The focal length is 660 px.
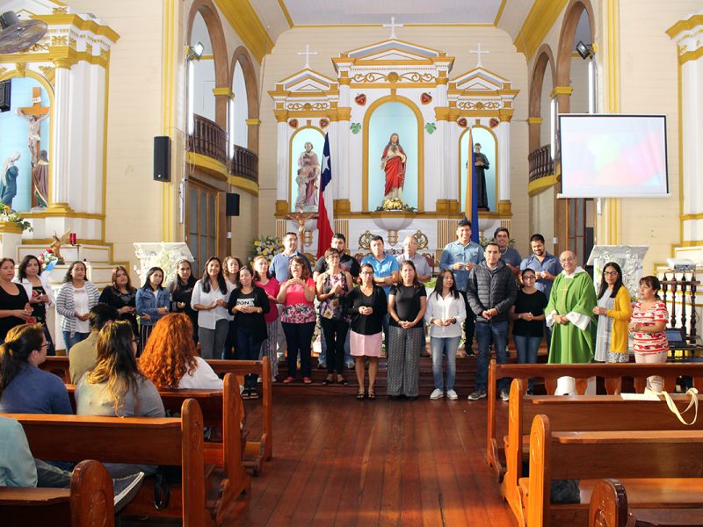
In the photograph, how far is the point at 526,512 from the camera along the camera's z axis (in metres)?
2.96

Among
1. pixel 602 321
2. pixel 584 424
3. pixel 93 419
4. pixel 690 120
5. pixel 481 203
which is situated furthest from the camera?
pixel 481 203

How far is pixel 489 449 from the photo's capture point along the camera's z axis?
13.5ft

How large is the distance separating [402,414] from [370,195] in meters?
8.11

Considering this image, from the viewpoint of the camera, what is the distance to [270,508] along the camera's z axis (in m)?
3.36

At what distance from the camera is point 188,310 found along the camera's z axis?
6.28 metres

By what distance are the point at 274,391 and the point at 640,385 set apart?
11.2 feet

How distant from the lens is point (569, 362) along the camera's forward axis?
5.49 meters

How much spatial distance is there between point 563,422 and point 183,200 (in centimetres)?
741

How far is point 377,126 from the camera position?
13.3 meters

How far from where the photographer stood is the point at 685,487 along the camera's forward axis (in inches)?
104

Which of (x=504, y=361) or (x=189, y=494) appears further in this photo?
(x=504, y=361)

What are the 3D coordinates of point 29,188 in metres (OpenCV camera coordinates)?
(-4.35, -1.01, 8.99)

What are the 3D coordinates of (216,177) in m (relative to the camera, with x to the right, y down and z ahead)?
(-2.44, -1.55, 11.96)

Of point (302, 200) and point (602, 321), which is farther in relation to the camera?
point (302, 200)

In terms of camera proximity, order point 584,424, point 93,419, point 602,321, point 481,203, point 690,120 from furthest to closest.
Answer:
1. point 481,203
2. point 690,120
3. point 602,321
4. point 584,424
5. point 93,419

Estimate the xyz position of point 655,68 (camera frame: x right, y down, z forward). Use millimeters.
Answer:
(3940, -2537, 8452)

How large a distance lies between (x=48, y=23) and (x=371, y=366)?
6.42 metres

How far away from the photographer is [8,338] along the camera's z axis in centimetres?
293

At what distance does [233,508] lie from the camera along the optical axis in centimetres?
335

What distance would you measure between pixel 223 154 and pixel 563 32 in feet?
20.9

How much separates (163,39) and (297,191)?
15.2 ft
